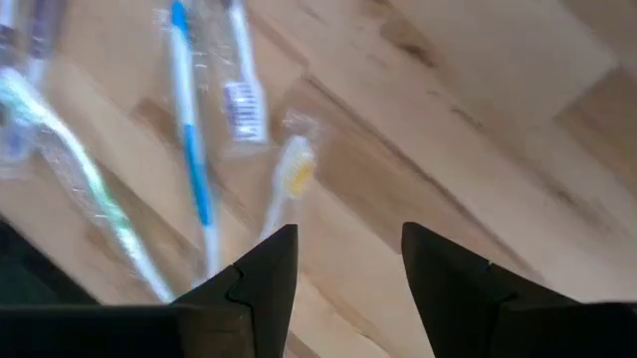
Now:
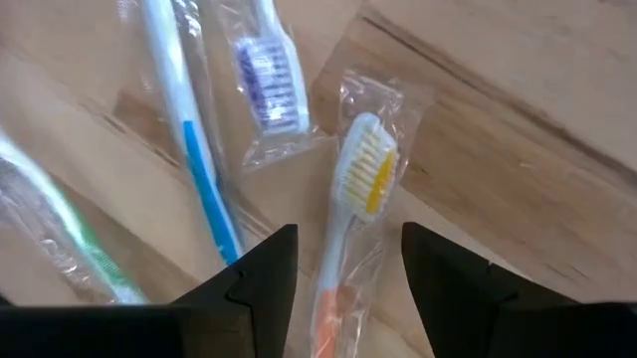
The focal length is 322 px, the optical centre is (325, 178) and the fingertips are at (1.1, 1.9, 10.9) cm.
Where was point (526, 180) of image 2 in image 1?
[389, 184]
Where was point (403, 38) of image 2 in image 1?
[329, 94]
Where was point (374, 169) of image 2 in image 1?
[298, 168]
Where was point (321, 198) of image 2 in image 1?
[266, 182]
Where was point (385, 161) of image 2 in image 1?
[307, 165]
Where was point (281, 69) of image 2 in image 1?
[252, 103]
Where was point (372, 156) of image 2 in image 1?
[298, 161]
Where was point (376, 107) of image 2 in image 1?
[305, 133]
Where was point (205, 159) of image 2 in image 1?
[197, 151]
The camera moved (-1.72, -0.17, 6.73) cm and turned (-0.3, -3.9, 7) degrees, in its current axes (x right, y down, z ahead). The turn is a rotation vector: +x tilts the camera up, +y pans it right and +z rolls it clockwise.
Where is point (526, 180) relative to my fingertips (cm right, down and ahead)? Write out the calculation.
Same point in image 1: (389, 184)
Lens distortion: small
Without the rotation = (389, 184) rotated by (0.3, 3.9, -7) degrees = (412, 173)
Disparity in x = 412 - 526 = -114 px
Pixels from centre = 412 - 325 = 87 px
Depth = (focal length · move right - pixels from centre · move ahead) / disparity = (322 · (-1.72) - 87 · 6.73) / (-114) = (-553.84 - 585.51) / (-114) = -1139.35 / (-114) = 10.0 cm
Right of the camera = (x - centre x) · depth / focal length = (526 - 325) · 10.0 / 322 = 6.2 cm
Down from the camera = (y - centre y) · depth / focal length = (180 - 178) · 10.0 / 322 = 0.1 cm
Offset = (right, down, depth) - fingertips = (6.2, 0.1, 10.0) - (1.1, 1.9, 10.9) = (5.1, -1.8, -0.9) cm
Would closing now pinch that exact spot? no
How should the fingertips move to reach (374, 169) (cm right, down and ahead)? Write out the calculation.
Same point in image 1: (298, 168)
Lens distortion: small
Without the rotation = (298, 168) rotated by (0.3, 3.9, -7) degrees = (319, 168)
Disparity in x = 319 - 374 = -55 px
Pixels from centre = 319 - 325 = -6 px
Depth = (focal length · move right - pixels from centre · move ahead) / disparity = (322 · (-1.72) - (-6) · 6.73) / (-55) = (-553.84 - (-40.38)) / (-55) = -513.46 / (-55) = 9.3 cm
Right of the camera = (x - centre x) · depth / focal length = (374 - 325) · 9.3 / 322 = 1.4 cm
Down from the camera = (y - centre y) · depth / focal length = (169 - 178) · 9.3 / 322 = -0.3 cm
Offset = (right, down, depth) - fingertips = (1.4, -0.3, 9.3) - (1.1, 1.9, 10.9) = (0.3, -2.2, -1.6) cm
Would closing now pinch that exact spot? no
